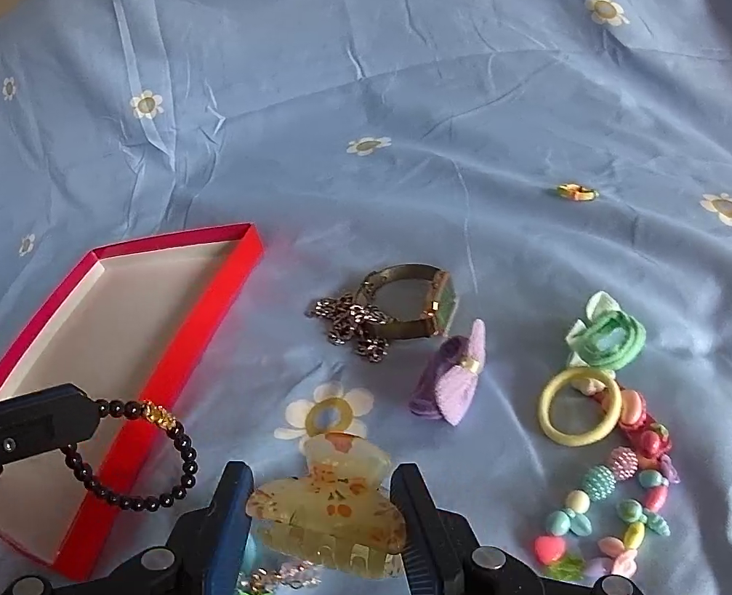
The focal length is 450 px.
farther target (the surface at column 463, row 555, the surface at column 91, row 340): The surface at column 91, row 340
farther target (the surface at column 368, row 138, the surface at column 31, row 327): The surface at column 368, row 138
farther target (the surface at column 339, row 550, the surface at column 117, row 446): The surface at column 117, row 446
camera-to-surface at column 19, row 186 distance: 60.4 centimetres
